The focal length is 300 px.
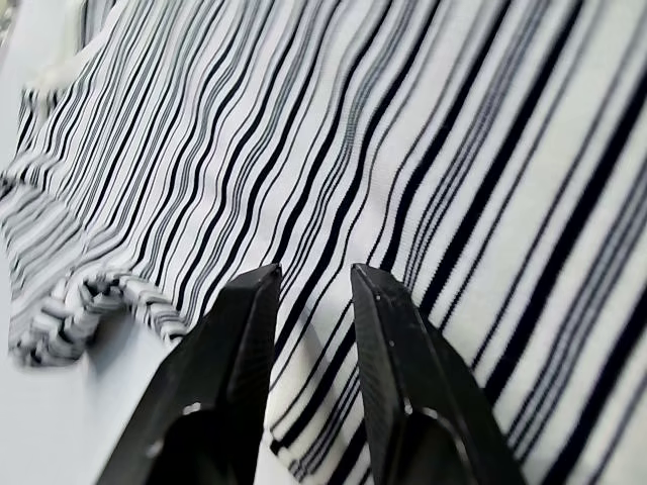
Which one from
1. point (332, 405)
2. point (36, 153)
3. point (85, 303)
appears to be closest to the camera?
point (332, 405)

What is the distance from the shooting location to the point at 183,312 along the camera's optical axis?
0.150m

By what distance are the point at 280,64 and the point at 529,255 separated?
12.7cm

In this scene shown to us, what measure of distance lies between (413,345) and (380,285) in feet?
0.056

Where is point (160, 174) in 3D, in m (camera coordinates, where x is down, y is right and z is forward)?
(-0.047, -0.091, 0.170)

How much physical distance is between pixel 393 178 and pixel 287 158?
0.169ft

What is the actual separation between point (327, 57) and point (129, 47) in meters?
0.172

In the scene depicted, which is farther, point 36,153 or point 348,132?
point 36,153

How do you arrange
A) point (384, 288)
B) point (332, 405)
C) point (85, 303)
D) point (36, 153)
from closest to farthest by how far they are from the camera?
point (384, 288), point (332, 405), point (85, 303), point (36, 153)

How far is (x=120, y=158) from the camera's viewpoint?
7.65 inches

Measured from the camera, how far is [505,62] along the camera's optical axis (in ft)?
0.276

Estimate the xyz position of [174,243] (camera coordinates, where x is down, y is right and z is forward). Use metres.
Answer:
(-0.008, -0.075, 0.153)

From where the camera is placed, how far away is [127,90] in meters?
0.204

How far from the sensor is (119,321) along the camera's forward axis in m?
0.165

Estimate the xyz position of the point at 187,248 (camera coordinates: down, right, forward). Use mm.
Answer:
(-6, -67, 148)

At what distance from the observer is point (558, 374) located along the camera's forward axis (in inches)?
2.77

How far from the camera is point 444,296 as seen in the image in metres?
0.086

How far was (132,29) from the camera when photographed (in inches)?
8.23

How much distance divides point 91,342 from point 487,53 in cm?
22.1

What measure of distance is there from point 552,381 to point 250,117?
14.9 centimetres

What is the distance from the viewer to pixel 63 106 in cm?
24.6

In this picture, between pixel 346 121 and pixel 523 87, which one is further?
pixel 346 121

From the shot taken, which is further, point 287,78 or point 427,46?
point 287,78
